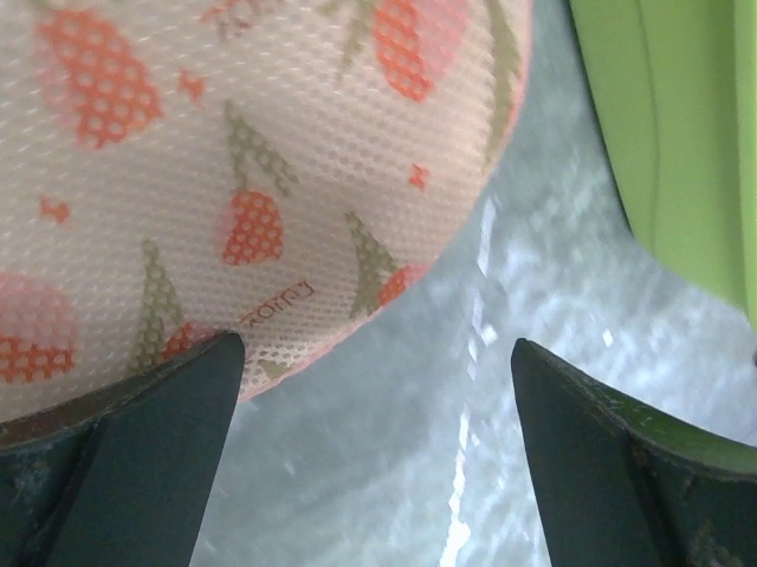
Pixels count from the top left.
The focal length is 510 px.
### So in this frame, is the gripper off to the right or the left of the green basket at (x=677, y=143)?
left

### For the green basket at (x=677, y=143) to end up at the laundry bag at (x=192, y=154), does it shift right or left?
left

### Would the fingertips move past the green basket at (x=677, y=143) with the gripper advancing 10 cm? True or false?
true

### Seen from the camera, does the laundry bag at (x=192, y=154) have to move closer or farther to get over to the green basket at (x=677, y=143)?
farther

